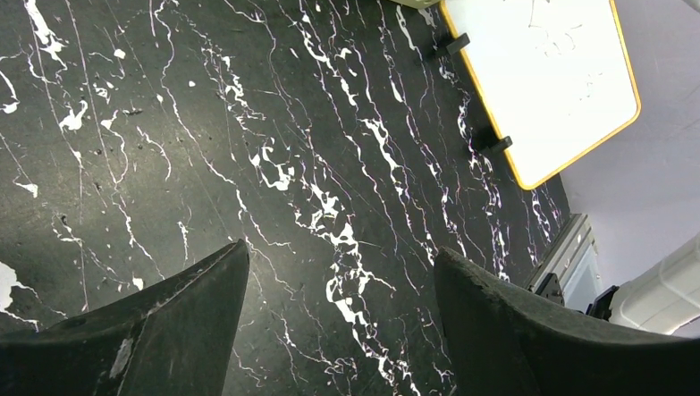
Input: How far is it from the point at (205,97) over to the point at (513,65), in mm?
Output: 392 mm
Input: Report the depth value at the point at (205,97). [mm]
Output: 291 mm
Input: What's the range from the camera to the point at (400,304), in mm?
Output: 410 mm
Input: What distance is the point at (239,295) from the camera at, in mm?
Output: 139 mm
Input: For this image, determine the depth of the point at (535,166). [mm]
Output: 553 mm
